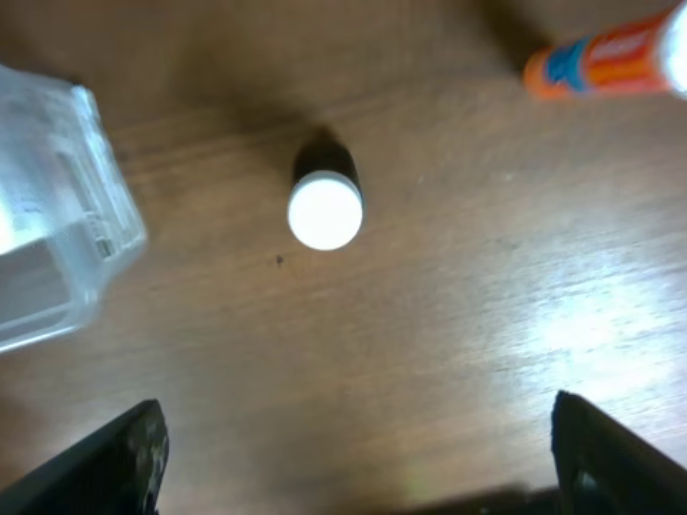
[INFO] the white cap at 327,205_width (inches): 1.2
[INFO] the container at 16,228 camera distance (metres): 0.208
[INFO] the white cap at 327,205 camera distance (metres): 0.184
